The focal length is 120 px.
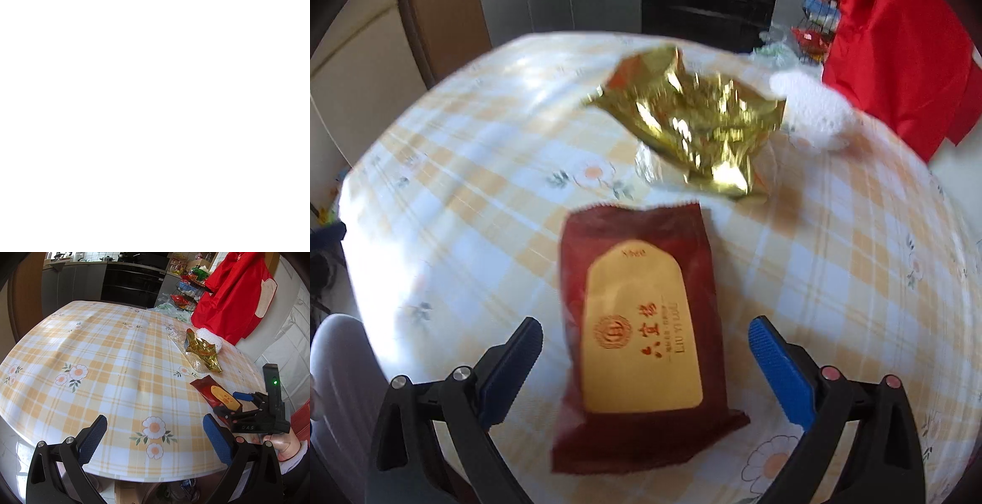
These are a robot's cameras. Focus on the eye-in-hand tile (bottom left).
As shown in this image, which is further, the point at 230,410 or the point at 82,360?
the point at 82,360

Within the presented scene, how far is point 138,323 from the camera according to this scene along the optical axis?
382mm

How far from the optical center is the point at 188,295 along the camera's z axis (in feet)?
3.467

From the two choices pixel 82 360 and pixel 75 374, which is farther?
pixel 82 360

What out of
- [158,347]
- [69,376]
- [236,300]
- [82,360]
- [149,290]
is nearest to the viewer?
[69,376]

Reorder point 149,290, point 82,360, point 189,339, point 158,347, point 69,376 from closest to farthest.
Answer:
1. point 69,376
2. point 82,360
3. point 189,339
4. point 158,347
5. point 149,290

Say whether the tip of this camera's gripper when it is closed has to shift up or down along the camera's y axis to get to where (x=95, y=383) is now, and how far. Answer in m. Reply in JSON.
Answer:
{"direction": "up", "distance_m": 0.029}

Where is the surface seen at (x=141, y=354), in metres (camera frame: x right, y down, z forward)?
(-0.031, -0.064, 0.279)

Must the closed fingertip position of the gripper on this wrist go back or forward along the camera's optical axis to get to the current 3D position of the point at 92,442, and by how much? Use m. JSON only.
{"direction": "back", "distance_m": 0.055}

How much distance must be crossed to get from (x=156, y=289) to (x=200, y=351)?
1728 millimetres

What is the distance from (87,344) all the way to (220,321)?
61.4 cm

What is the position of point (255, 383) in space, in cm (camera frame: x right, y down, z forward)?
(49.3, 1.3, 42.5)

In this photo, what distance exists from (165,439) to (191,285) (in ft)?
4.683

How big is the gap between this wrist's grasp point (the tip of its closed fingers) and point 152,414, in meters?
0.067

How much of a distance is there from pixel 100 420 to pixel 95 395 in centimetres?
10.2

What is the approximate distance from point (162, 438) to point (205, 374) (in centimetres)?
21.9

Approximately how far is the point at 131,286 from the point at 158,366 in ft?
5.985

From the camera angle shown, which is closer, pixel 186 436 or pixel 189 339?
pixel 186 436

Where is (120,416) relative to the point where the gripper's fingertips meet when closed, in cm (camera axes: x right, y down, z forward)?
(-5.3, 2.1, 4.5)

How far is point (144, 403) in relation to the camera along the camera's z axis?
203 mm

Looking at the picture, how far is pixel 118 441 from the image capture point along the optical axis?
151 mm

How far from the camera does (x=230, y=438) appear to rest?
6.7 centimetres

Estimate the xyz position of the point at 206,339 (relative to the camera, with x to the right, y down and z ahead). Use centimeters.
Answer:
(20.9, -16.3, 42.2)

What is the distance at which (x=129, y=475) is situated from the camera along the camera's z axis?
12.3 centimetres

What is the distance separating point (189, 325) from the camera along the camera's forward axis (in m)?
0.526

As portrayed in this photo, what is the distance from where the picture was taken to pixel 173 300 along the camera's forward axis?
3.811 ft

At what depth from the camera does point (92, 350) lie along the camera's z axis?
240 mm
